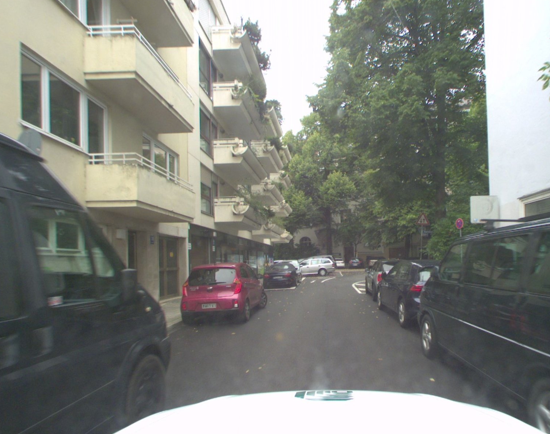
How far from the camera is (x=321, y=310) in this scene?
9709 mm

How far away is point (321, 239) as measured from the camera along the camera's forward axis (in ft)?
190

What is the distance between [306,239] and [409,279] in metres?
57.2

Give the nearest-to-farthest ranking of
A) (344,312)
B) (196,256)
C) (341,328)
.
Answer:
(341,328)
(344,312)
(196,256)

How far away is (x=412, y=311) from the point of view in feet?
22.1

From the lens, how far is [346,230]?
1737 inches

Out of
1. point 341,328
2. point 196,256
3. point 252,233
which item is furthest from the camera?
point 252,233

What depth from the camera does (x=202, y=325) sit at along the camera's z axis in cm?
830

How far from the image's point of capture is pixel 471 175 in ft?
63.2

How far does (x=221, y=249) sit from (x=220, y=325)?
1078cm

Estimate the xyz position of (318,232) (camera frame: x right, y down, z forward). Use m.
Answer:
(7.22, 2.55, 57.66)

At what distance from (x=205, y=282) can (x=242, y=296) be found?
93cm

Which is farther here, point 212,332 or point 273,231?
point 273,231

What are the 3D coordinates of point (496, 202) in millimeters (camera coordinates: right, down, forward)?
(6835, -455, 10321)

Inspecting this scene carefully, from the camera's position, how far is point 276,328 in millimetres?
7492

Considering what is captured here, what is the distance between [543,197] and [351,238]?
122 ft

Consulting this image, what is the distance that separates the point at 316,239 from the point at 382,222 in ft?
55.8

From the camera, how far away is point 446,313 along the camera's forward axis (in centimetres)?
429

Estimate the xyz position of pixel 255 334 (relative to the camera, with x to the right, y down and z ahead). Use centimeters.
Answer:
(-47, 280, 842)

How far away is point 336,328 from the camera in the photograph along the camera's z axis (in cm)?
705

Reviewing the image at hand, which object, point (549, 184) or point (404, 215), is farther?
point (404, 215)

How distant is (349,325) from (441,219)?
11.2 meters

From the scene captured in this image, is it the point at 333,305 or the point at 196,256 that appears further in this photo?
the point at 196,256
